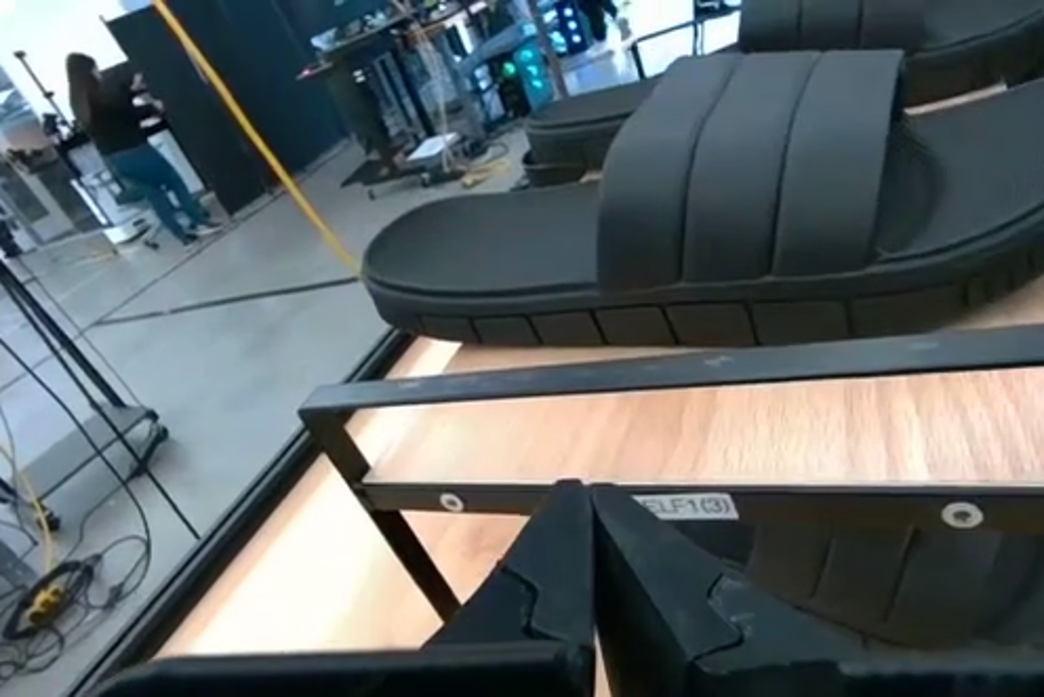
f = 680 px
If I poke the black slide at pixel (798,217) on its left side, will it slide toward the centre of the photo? no
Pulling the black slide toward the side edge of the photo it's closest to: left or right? right
